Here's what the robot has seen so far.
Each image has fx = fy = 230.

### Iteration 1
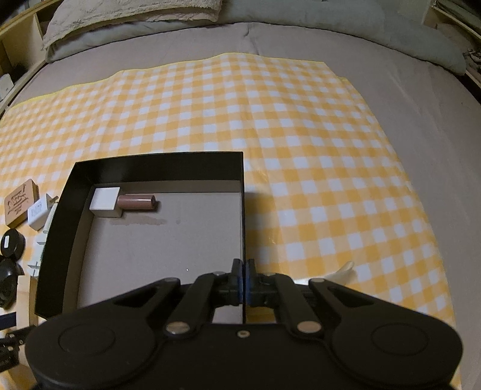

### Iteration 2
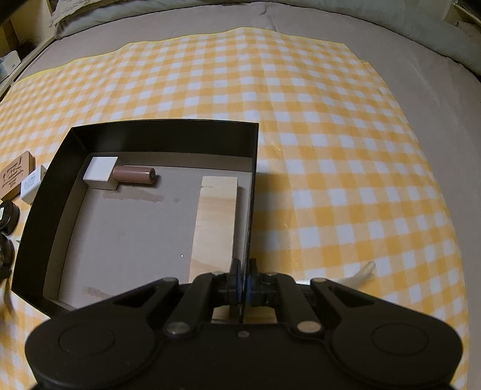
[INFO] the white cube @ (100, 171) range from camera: 19.7 cm
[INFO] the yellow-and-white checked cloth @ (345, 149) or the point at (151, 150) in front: the point at (151, 150)
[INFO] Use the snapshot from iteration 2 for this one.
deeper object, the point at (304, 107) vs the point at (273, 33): the point at (273, 33)
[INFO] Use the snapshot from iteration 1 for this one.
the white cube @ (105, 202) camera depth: 22.4 cm
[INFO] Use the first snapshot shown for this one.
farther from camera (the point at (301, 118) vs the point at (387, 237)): the point at (301, 118)
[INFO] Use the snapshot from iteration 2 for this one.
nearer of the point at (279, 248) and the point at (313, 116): the point at (279, 248)
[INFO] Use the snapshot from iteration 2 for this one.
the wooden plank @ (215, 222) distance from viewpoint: 18.1 cm
